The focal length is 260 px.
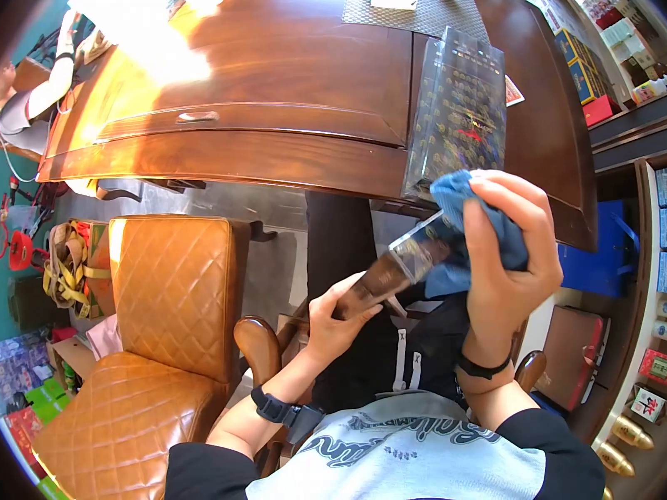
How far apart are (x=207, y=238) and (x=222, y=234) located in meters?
0.044

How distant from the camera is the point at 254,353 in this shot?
370 mm

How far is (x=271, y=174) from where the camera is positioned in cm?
31.1

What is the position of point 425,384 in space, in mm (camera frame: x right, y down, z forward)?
(144, 217, 352)

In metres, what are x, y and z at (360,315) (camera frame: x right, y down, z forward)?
(0.033, 0.080, 0.306)

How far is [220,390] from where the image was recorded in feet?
1.781

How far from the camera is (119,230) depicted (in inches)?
22.32

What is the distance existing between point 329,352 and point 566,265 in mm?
1080

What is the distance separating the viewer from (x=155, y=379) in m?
0.506

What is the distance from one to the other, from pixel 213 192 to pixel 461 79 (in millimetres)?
1009

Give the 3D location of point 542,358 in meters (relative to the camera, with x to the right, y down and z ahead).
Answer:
(0.430, 0.229, 0.362)

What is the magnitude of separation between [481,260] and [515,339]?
3.461ft

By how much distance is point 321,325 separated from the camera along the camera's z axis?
30.9 cm

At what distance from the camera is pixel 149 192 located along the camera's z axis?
3.333ft

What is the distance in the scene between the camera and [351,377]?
15.15 inches

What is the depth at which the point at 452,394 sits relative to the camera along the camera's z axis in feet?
1.125
